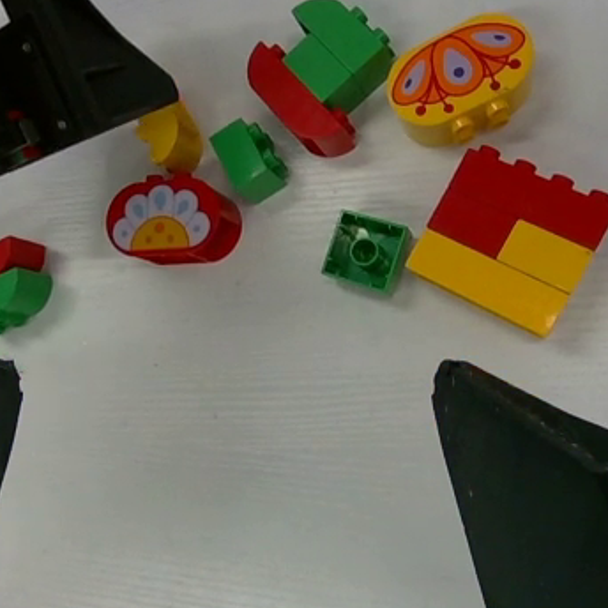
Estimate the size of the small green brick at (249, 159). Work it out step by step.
True span ≈ 4.0 cm
Opposite edges: (230, 125), (270, 195)
Span in pixels = √((270 − 230)² + (195 − 125)²) = 81 px
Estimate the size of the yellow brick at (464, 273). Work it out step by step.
True span ≈ 6.1 cm
Opposite edges: (414, 250), (557, 316)
Span in pixels = √((557 − 414)² + (316 − 250)²) = 157 px
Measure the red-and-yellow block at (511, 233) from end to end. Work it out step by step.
True span ≈ 6.2 cm
Opposite edges: (443, 199), (584, 271)
Span in pixels = √((584 − 443)² + (271 − 199)²) = 158 px
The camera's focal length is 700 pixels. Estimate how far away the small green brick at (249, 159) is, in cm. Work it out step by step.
Depth = focal length × true span ÷ span in pixels = 700 × 4.0 ÷ 81 = 34.6 cm
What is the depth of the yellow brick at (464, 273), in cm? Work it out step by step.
Depth = focal length × true span ÷ span in pixels = 700 × 6.1 ÷ 157 = 27.2 cm
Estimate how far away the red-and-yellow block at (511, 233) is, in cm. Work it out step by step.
Depth = focal length × true span ÷ span in pixels = 700 × 6.2 ÷ 158 = 27.5 cm
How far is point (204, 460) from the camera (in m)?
0.35
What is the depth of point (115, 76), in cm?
29.3
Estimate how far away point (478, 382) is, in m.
0.12
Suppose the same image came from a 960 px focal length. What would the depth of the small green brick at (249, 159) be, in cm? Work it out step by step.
Depth = focal length × true span ÷ span in pixels = 960 × 4.0 ÷ 81 = 47.4 cm
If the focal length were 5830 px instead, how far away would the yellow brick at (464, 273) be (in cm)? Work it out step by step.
Depth = focal length × true span ÷ span in pixels = 5830 × 6.1 ÷ 157 = 226.5 cm
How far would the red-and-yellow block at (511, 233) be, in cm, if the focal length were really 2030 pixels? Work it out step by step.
Depth = focal length × true span ÷ span in pixels = 2030 × 6.2 ÷ 158 = 79.7 cm
